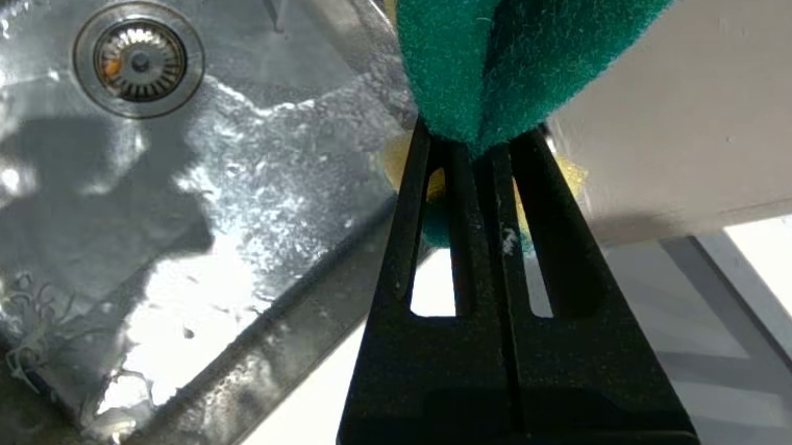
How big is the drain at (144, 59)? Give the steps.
True size ≈ 11.3 cm
Edge pixels: (74, 59), (202, 59)
Size in pixels = 202 - 74 = 128 px
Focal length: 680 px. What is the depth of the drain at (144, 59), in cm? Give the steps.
Depth = focal length * true size / size in pixels = 680 * 11.3 / 128 = 60.0 cm
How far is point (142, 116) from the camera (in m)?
0.625
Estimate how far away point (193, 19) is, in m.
0.661
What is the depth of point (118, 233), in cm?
59.5
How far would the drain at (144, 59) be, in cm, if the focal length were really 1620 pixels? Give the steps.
Depth = focal length * true size / size in pixels = 1620 * 11.3 / 128 = 143.0 cm
